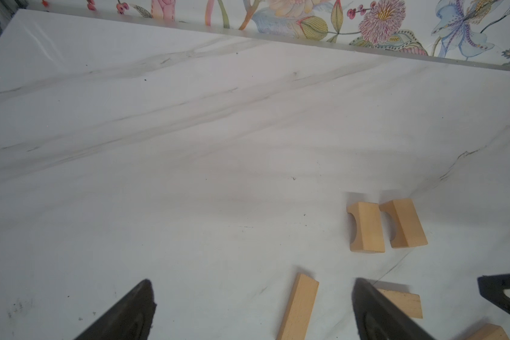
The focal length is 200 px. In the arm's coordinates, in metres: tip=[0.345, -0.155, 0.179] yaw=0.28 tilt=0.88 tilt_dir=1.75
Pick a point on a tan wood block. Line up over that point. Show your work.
Tan wood block: at (406, 300)
Where the gripper would land: (235, 279)
Offset right in the image ≈ 0.210 m
Offset up in the image ≈ -0.025 m
Image right, in the arm's axes = (cos(yaw), sin(yaw)) = (cos(0.28), sin(0.28)) = (0.961, 0.276)
Image up, in the arm's axes = (-sin(yaw), cos(yaw)) = (-0.276, 0.961)
Move = offset right * image right + offset up * image up = 0.210 * (0.961, 0.276) + (-0.025) * (-0.276, 0.961) = (0.209, 0.034) m
Goal = tip + move = (0.345, -0.155) + (0.209, 0.034) = (0.554, -0.121) m
Length of the move = sqrt(0.209^2 + 0.034^2) = 0.212 m
Lined up already (within 0.02 m)? 0.212 >= 0.02, so no
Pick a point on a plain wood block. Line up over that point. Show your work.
Plain wood block: at (368, 243)
Where the gripper would land: (235, 279)
Offset right in the image ≈ 0.165 m
Offset up in the image ≈ 0.037 m
Image right, in the arm's axes = (cos(yaw), sin(yaw)) = (cos(0.28), sin(0.28)) = (0.961, 0.276)
Image up, in the arm's axes = (-sin(yaw), cos(yaw)) = (-0.276, 0.961)
Move = offset right * image right + offset up * image up = 0.165 * (0.961, 0.276) + 0.037 * (-0.276, 0.961) = (0.148, 0.081) m
Goal = tip + move = (0.345, -0.155) + (0.148, 0.081) = (0.493, -0.074) m
Length of the move = sqrt(0.148^2 + 0.081^2) = 0.169 m
Lined up already (within 0.02 m)? 0.169 >= 0.02, so no
